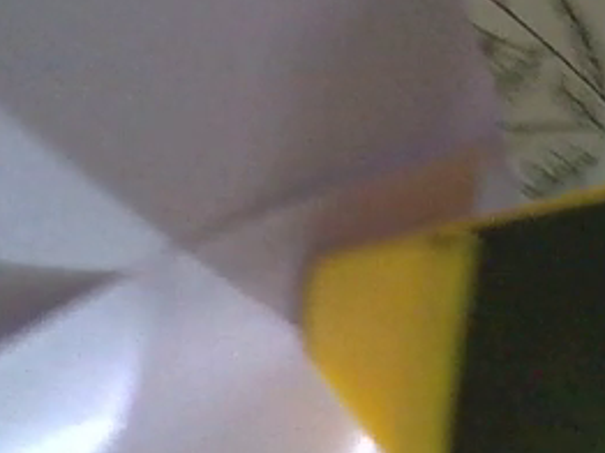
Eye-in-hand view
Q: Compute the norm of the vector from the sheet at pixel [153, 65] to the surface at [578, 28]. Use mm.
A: Approx. 77 millimeters
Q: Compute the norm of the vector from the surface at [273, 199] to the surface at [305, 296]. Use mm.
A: Approx. 16 millimeters
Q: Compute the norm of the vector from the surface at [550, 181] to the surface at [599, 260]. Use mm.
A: Approx. 63 millimeters
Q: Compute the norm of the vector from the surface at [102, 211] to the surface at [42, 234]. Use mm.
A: Approx. 8 millimeters
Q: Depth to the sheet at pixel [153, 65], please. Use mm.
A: Approx. 130 millimeters
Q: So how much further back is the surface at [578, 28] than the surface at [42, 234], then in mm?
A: Approx. 34 millimeters
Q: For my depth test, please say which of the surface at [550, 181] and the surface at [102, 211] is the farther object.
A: The surface at [550, 181]
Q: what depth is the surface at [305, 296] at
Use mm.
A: Approx. 143 millimeters
